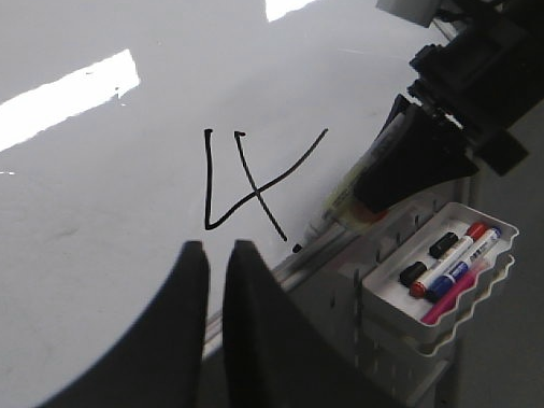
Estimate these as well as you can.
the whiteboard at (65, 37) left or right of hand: left
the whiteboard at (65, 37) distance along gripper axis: 31.6 centimeters
